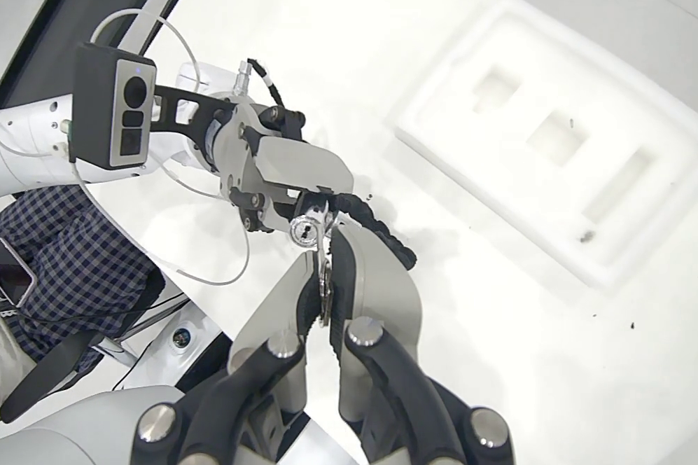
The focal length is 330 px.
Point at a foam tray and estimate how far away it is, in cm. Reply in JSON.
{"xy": [432, 103], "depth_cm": 40.3}
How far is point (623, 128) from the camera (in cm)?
35.2
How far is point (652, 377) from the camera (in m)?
0.365
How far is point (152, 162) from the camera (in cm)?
35.4
